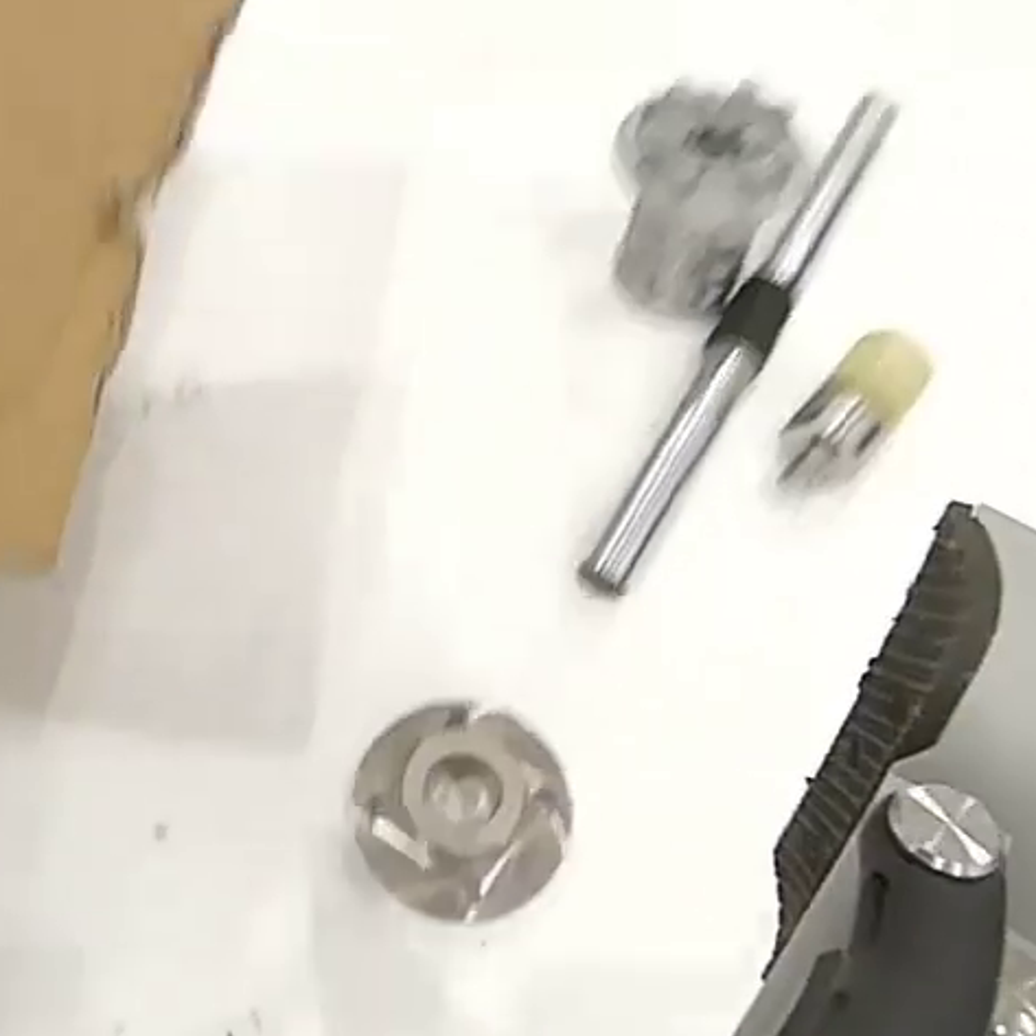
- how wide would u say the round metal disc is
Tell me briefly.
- Probably around 5.7 cm.
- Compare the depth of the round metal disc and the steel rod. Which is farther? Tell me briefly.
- The steel rod is further away.
